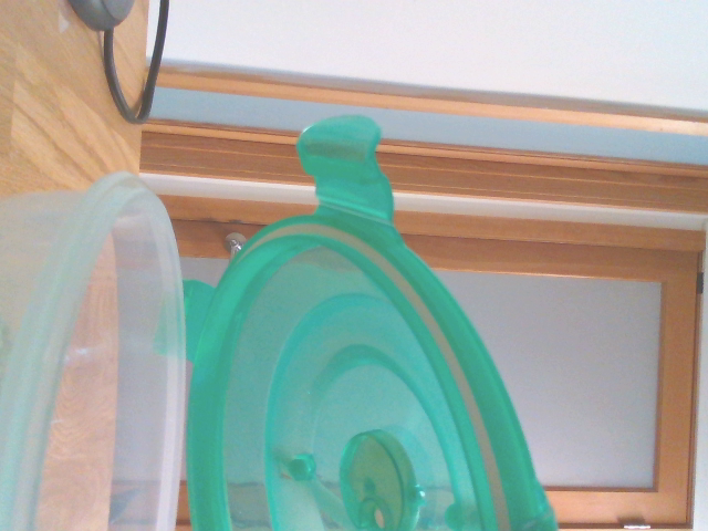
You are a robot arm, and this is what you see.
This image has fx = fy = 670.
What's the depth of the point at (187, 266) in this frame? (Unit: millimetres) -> The camera is 2320 mm from the point at (187, 266).
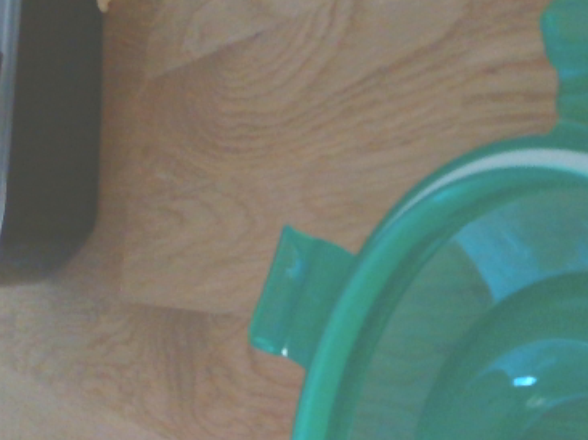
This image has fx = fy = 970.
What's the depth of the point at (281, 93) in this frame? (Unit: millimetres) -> The camera is 333 mm from the point at (281, 93).
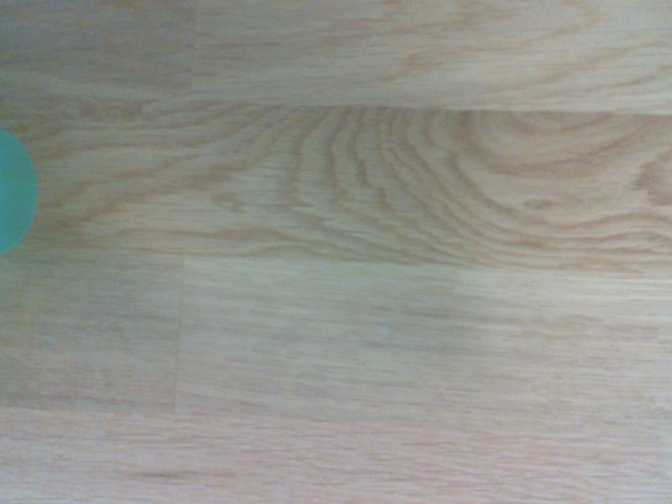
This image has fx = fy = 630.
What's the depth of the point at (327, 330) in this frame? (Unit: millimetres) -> The camera is 204 mm from the point at (327, 330).
